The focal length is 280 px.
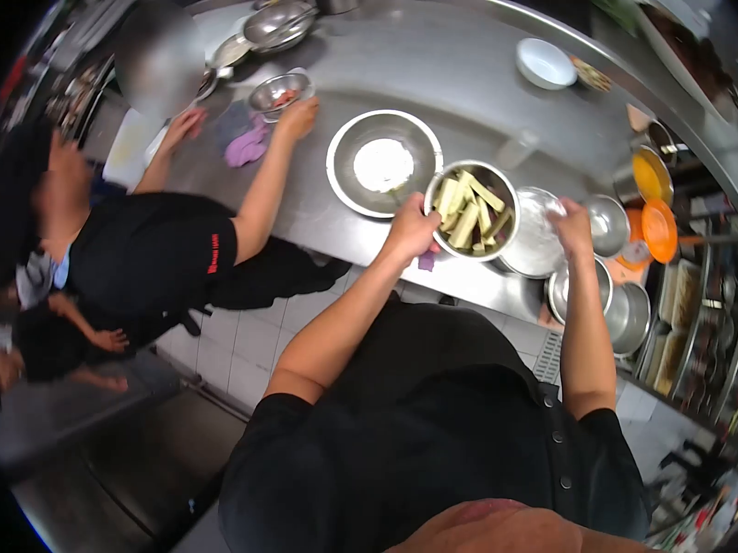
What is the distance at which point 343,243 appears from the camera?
0.692 metres

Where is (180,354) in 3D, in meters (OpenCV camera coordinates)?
(-1.517, 0.610, 1.827)

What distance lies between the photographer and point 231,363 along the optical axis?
5.813 ft

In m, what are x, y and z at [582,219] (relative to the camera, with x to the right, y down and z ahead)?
(0.368, -0.101, 0.382)

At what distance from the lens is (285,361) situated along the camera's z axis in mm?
401

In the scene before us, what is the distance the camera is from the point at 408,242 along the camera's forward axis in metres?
0.398

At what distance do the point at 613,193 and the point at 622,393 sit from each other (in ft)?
6.711

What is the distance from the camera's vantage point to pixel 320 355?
37.3 cm

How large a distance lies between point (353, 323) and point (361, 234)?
341 mm

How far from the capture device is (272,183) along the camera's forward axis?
0.529 metres

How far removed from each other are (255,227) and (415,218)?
11.61 inches

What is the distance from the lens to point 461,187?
1.469ft

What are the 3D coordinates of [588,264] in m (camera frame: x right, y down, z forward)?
(0.358, -0.022, 0.363)

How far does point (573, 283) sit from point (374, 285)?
336 millimetres

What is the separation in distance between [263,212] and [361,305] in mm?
280

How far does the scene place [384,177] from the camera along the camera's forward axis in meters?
0.634

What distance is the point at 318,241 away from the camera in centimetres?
70.0

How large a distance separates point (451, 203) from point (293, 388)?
380mm
